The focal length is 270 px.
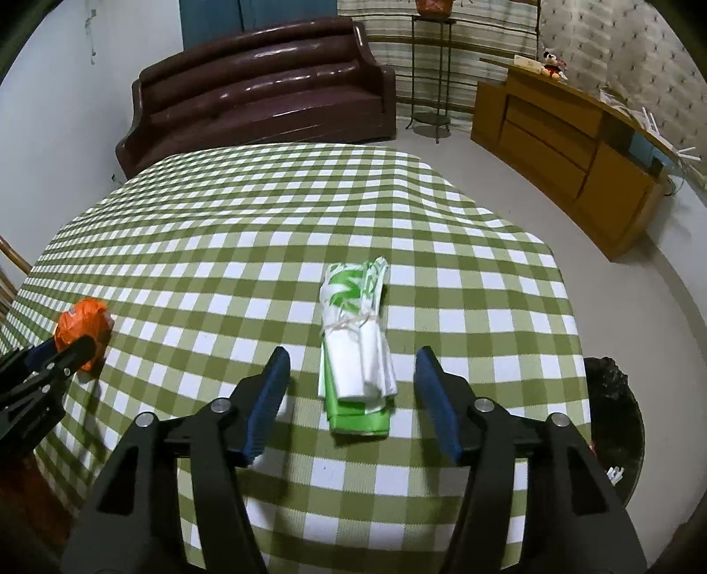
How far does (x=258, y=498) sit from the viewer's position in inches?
3.41

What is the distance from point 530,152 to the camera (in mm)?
1145

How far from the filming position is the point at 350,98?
1.35 meters

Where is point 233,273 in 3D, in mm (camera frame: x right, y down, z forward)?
(-81, -8, 171)

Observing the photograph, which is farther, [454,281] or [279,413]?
[454,281]

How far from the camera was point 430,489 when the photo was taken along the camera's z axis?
87mm

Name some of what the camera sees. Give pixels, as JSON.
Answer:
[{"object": "black liner", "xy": [614, 420]}, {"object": "orange bag", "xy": [82, 329]}]

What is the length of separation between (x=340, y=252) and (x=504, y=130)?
168.3 cm

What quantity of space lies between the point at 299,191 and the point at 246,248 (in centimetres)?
10.3

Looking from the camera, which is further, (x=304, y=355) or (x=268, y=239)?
(x=268, y=239)

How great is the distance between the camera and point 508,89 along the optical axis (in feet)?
3.42

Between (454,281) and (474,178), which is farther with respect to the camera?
(474,178)

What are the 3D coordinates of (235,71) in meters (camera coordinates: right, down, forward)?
(-0.827, -1.483, 1.319)

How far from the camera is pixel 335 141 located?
150.5cm

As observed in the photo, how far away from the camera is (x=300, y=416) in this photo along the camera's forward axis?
4.48 inches

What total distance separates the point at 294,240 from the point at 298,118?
1.49 meters

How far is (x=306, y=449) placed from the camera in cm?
10.3

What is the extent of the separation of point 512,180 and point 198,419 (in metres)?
1.64
